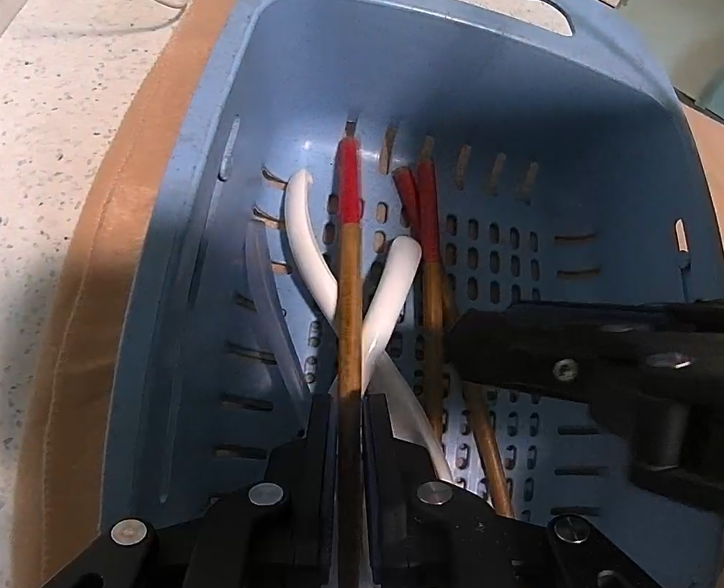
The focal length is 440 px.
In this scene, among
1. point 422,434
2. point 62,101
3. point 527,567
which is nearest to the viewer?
point 527,567

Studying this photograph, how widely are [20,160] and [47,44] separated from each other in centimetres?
8.8

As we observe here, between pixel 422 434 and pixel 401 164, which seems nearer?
pixel 422 434

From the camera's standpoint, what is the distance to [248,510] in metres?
0.071

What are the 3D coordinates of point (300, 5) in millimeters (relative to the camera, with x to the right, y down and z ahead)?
(-20, -96, 124)

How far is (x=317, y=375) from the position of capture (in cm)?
16.0

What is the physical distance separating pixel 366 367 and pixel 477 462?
2.47 inches

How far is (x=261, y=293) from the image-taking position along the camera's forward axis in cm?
15.8

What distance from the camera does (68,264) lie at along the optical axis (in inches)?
6.14

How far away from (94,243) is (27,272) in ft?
0.123

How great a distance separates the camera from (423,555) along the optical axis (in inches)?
2.60

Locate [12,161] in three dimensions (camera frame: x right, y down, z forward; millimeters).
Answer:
(-173, -67, 163)

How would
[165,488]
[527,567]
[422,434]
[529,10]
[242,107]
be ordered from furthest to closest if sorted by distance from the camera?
[529,10], [422,434], [242,107], [165,488], [527,567]

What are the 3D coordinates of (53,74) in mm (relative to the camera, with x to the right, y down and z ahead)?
(-170, -122, 180)

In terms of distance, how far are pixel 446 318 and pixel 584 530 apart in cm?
11.2

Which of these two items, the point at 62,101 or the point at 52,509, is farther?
the point at 62,101

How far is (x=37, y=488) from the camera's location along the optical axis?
0.128 m

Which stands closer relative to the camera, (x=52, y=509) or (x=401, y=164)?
(x=52, y=509)

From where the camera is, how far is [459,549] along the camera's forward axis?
0.062 meters

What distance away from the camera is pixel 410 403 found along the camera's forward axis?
14.6 cm

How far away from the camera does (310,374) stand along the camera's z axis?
0.525ft

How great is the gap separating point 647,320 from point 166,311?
11.5 centimetres

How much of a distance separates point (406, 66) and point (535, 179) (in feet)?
0.287
